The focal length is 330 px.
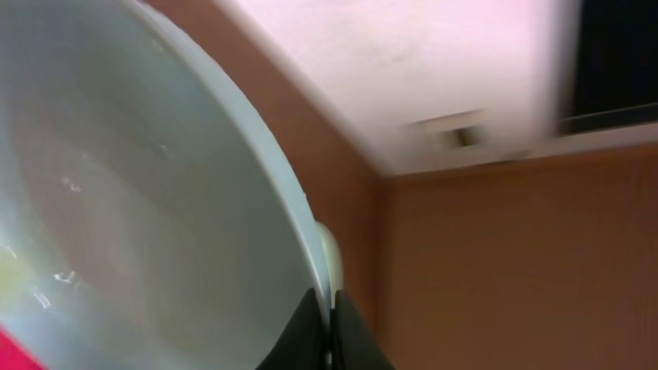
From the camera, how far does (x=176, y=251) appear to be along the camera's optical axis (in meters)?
0.115

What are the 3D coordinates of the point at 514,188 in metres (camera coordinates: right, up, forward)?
(0.403, -0.011, 0.709)

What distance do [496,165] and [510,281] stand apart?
0.252 m

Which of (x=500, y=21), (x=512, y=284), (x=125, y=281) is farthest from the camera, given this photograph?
(x=512, y=284)

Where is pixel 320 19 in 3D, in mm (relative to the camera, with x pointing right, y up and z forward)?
(-8, 227, 457)

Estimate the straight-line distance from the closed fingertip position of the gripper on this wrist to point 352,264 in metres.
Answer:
0.609

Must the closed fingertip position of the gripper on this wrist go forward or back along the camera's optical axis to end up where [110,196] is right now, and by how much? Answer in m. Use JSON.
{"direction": "forward", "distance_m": 0.021}

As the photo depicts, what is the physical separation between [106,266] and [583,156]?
2.637ft

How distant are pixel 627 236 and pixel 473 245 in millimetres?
253

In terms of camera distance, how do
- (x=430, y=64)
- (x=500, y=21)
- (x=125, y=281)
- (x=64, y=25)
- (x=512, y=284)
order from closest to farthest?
(x=64, y=25), (x=125, y=281), (x=500, y=21), (x=430, y=64), (x=512, y=284)

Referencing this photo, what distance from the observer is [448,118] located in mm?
640

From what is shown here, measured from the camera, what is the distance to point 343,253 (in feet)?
2.174

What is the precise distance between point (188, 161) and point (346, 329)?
67 millimetres

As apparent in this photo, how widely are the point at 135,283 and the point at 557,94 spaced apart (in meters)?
0.645

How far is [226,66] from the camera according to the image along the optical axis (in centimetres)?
45.4

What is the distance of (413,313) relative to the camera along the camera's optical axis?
28.67 inches

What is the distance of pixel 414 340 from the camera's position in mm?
707

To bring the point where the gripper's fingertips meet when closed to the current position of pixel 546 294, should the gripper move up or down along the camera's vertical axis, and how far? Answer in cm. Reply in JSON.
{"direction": "down", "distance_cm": 17.0}

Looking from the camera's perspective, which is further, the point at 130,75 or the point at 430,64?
the point at 430,64

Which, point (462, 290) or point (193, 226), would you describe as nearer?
point (193, 226)

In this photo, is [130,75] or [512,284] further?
[512,284]

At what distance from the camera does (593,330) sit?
0.557 meters

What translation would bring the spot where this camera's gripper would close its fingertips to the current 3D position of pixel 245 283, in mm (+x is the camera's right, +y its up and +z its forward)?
(-26, 2, 15)

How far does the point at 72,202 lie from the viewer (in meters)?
0.120

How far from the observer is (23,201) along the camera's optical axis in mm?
123

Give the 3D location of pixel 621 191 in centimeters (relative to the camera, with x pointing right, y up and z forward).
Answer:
(54.0, -1.5, 60.3)

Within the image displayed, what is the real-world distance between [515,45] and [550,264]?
41.2cm
